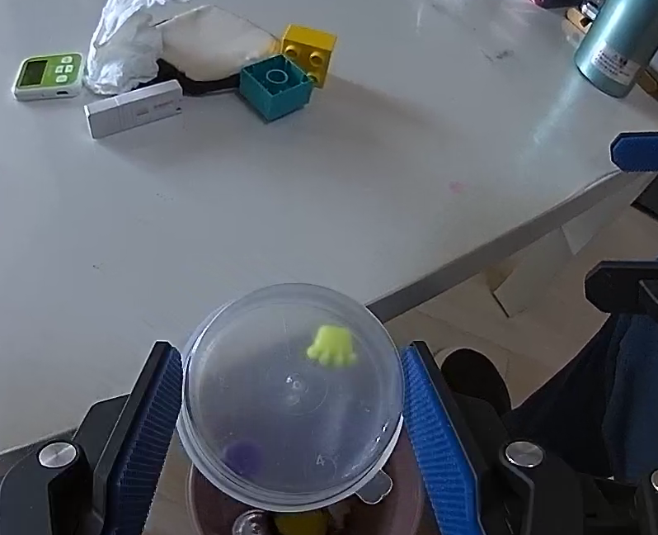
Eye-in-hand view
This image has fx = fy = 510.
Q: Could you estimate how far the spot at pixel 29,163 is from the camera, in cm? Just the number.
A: 24
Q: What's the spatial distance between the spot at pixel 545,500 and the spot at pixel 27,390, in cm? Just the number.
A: 20
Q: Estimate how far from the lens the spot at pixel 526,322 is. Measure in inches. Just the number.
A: 32
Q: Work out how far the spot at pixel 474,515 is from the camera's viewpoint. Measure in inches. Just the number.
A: 3
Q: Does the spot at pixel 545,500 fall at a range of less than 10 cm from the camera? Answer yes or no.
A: Yes
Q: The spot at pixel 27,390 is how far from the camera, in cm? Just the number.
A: 19
